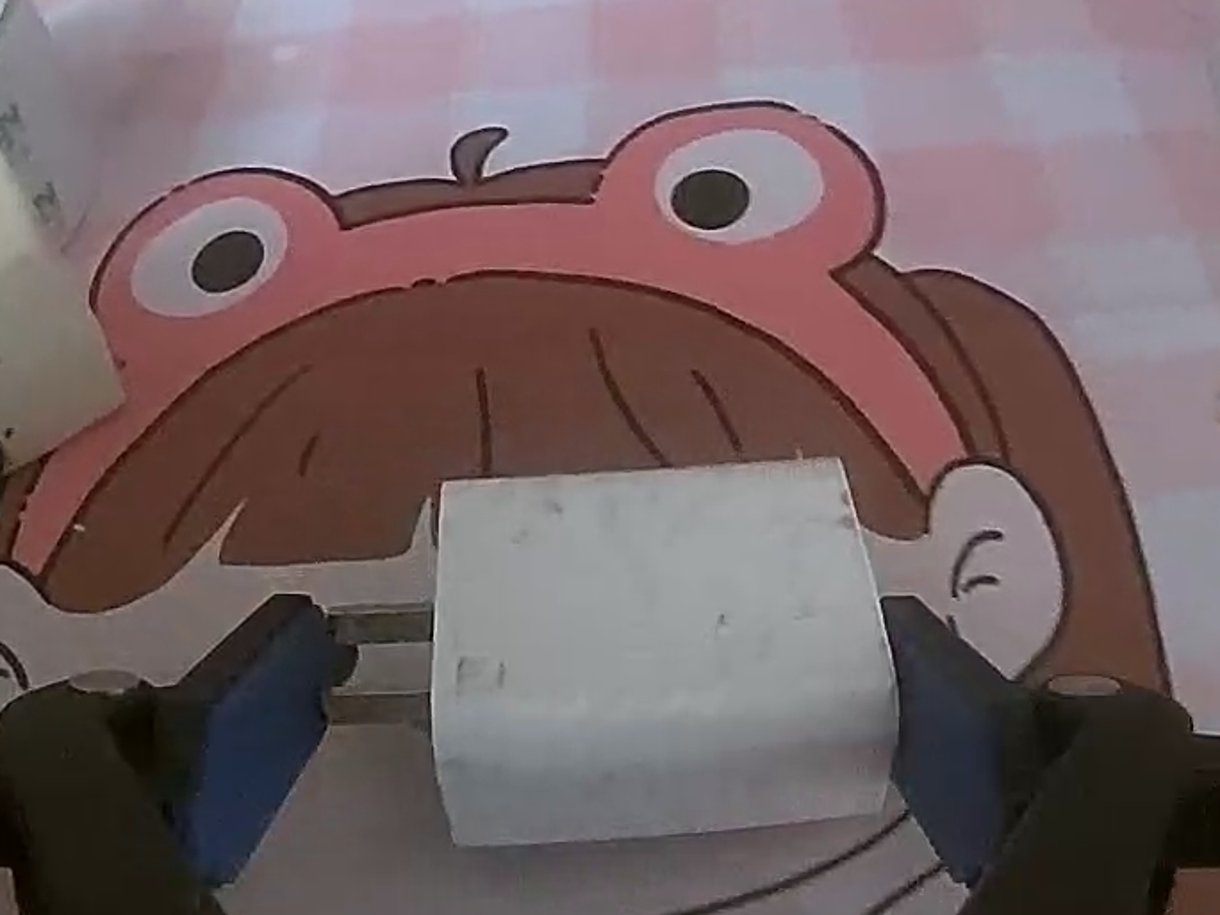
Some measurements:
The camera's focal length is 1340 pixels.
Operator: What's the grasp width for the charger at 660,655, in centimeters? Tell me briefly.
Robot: Measured across, the charger at 660,655 comes to 4.7cm.
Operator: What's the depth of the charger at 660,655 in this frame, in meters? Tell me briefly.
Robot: The z-distance from the camera to the charger at 660,655 is 0.131m.
